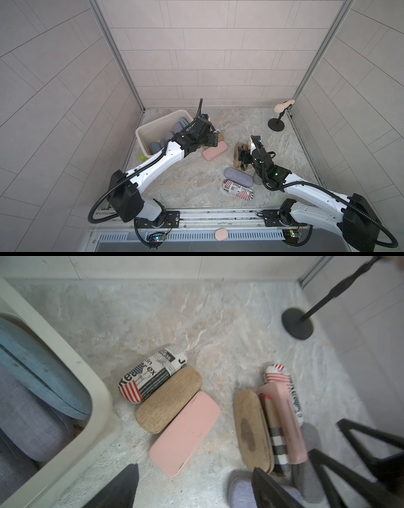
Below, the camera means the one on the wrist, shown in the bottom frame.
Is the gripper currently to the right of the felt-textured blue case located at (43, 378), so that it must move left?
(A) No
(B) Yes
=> B
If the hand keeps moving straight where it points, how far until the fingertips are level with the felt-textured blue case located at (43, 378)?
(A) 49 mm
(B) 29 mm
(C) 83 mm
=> C
